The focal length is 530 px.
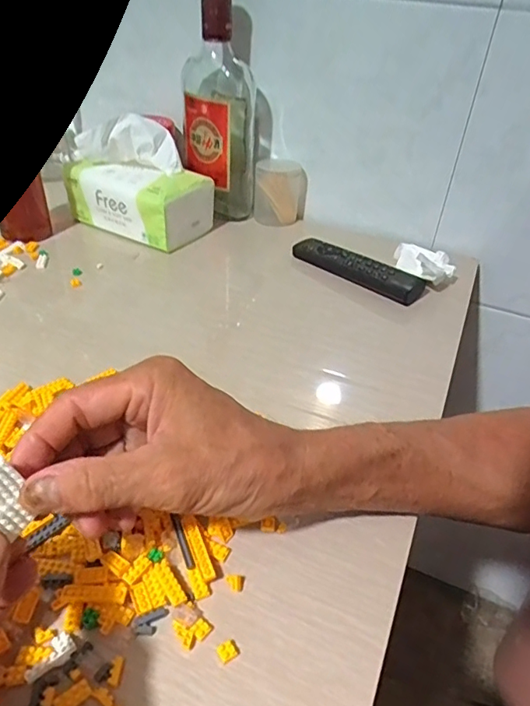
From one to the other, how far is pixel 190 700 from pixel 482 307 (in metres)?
0.57

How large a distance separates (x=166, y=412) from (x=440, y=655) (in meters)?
0.84

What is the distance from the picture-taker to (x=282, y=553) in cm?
30.0

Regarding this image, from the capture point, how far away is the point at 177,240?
0.59m

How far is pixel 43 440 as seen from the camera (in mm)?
247

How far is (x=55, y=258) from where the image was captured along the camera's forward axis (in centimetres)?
56.6

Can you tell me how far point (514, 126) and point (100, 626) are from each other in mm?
551

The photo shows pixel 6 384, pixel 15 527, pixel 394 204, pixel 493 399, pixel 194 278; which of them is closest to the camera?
pixel 15 527

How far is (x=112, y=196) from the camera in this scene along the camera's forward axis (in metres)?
0.59

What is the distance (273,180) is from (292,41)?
0.472 feet

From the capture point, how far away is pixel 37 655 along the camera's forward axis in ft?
0.80

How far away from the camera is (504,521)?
0.31 m

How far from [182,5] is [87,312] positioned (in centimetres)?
35.4

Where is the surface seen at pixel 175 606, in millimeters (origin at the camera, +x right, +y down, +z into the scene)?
(-46, 130, 266)

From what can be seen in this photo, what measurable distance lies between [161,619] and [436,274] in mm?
412

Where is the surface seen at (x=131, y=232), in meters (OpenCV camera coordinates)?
(-0.152, -0.137, 0.600)

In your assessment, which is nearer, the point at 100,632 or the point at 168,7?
the point at 100,632

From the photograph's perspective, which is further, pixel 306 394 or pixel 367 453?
pixel 306 394

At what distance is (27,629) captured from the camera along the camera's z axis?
0.834ft

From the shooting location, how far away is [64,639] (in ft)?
0.82

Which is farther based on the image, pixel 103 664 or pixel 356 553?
pixel 356 553

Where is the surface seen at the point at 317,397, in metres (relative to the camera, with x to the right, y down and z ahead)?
(0.041, 0.035, 0.411)

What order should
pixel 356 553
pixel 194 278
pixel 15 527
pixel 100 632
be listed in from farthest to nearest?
pixel 194 278 → pixel 356 553 → pixel 100 632 → pixel 15 527
